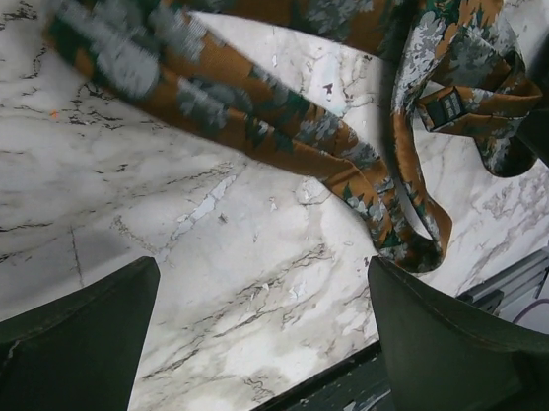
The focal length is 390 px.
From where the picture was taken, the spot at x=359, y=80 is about 0.211 meters away.
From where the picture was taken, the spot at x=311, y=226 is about 0.229 meters away.
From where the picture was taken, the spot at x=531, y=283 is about 0.648 meters away.
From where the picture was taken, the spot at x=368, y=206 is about 0.241 meters away.
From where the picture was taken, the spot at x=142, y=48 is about 0.134 meters away.
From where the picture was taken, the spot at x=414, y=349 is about 0.099 meters away.
